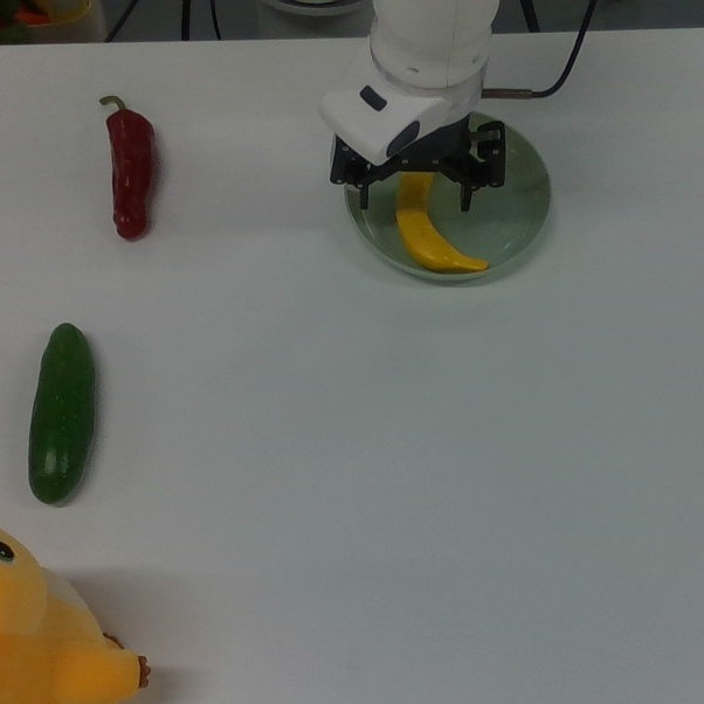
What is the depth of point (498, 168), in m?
0.89
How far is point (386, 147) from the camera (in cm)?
75.2
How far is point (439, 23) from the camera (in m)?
0.68
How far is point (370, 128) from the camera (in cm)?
74.7
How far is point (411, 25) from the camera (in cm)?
68.5
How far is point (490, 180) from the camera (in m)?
0.91
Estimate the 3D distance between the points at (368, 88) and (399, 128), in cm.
3.8
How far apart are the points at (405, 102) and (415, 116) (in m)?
0.01
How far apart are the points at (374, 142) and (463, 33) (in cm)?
10.0
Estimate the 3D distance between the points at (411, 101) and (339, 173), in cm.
16.2
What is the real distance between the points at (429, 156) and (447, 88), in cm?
9.1
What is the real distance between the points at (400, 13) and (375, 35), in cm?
5.8
